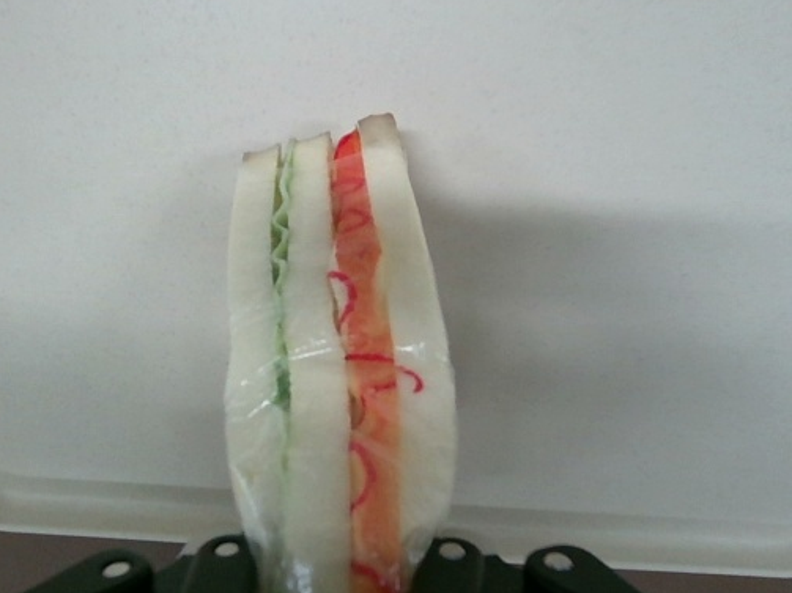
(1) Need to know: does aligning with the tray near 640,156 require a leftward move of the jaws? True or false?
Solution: False
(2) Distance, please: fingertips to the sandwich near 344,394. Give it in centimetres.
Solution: 4.0 cm in a straight line.
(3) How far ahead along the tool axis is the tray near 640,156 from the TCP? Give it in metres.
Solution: Around 0.055 m to go.
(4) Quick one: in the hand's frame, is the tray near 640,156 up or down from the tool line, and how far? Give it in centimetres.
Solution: The gripper should go 9.4 cm up.
